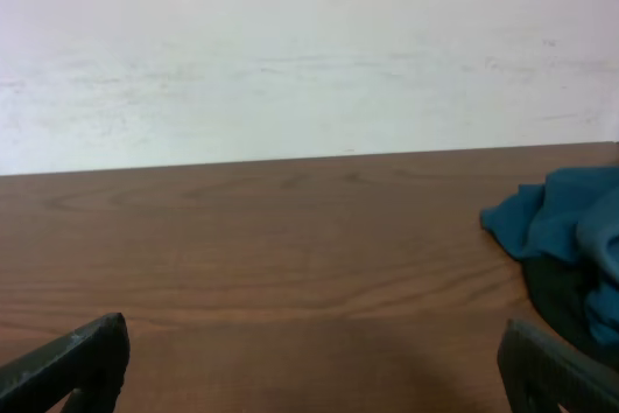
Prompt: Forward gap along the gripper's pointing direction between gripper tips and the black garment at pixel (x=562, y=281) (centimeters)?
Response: Approximately 18.6 centimetres.

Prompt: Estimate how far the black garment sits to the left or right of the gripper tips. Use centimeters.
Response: 20.4 centimetres right.

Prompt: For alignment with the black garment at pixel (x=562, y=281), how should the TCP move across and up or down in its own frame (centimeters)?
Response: 20.4 centimetres right, 11.2 centimetres down.

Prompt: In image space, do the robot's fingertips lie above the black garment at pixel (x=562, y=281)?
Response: No.

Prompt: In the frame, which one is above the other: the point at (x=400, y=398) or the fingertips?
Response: The fingertips.

